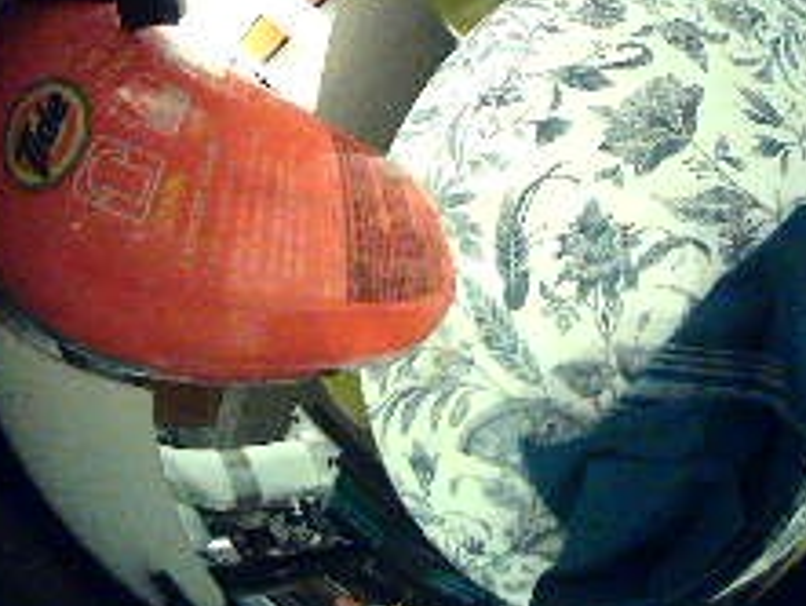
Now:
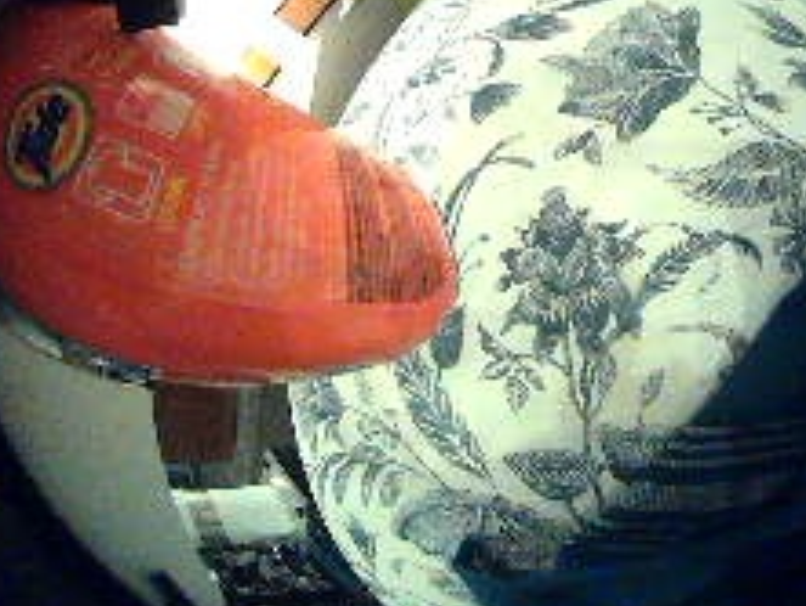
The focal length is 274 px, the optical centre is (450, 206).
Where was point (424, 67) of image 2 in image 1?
[494, 90]
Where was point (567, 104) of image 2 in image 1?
[604, 144]
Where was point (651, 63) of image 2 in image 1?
[662, 124]
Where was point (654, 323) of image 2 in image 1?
[645, 283]
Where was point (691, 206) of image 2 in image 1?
[673, 219]
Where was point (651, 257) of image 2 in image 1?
[645, 246]
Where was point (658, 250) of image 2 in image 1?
[649, 242]
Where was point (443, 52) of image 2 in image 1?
[510, 81]
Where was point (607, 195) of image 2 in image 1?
[624, 207]
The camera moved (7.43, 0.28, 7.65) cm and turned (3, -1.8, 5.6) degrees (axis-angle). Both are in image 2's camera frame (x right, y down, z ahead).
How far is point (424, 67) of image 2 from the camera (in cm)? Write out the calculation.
Same point in image 1: (494, 90)
Lens distortion: too large to triangulate
Depth ≈ 24.7 cm
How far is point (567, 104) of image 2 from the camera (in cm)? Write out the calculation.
Same point in image 1: (604, 144)
Lens distortion: too large to triangulate
Depth ≈ 15.5 cm
